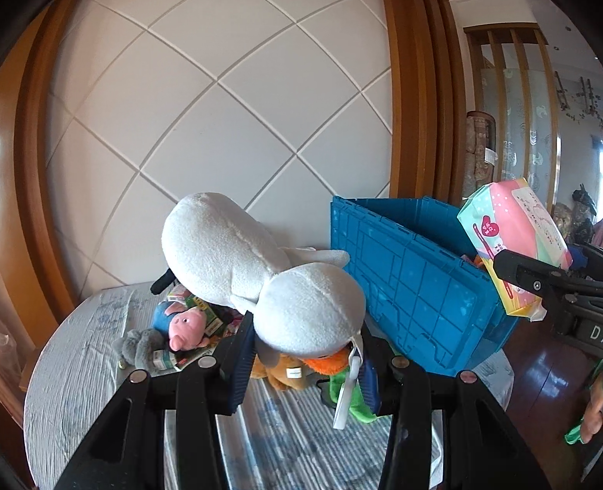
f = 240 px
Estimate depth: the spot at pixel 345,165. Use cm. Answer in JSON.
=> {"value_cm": 95.2}
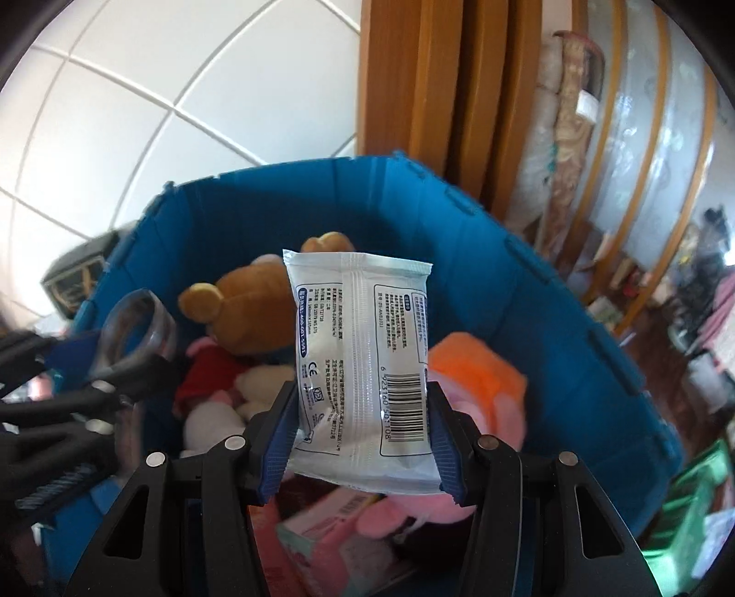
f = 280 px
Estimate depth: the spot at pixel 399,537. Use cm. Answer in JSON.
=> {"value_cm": 15.3}
